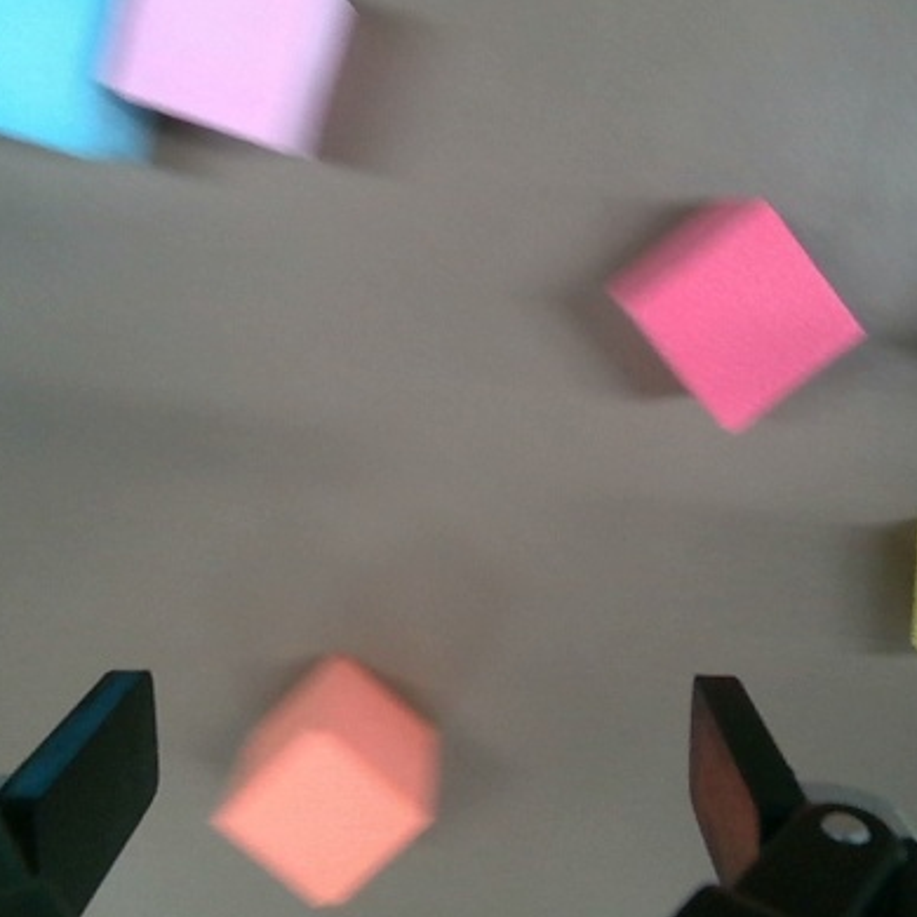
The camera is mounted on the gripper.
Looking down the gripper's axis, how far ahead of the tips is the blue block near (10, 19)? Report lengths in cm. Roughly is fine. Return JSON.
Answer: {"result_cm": 17}
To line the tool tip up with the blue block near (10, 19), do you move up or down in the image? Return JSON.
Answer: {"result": "up"}
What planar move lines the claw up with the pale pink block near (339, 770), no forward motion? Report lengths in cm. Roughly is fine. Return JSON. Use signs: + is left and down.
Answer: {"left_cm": 5, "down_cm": 11}
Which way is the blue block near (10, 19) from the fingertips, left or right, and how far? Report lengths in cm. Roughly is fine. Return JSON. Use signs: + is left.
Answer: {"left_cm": 15}
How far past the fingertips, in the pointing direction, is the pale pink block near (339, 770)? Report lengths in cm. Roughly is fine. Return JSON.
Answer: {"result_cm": 19}
